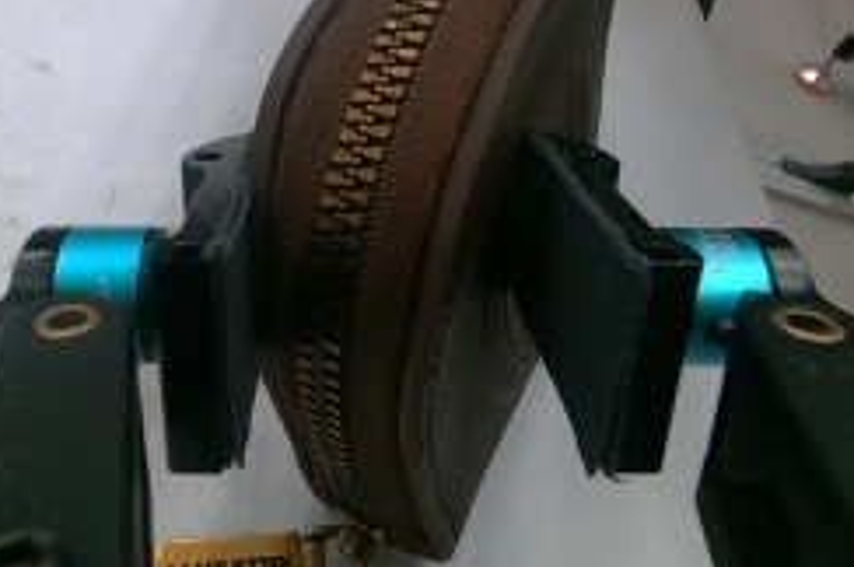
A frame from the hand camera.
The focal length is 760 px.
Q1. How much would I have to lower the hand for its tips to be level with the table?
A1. 43 mm

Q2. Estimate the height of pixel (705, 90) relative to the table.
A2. 0 mm

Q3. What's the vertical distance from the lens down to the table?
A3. 130 mm

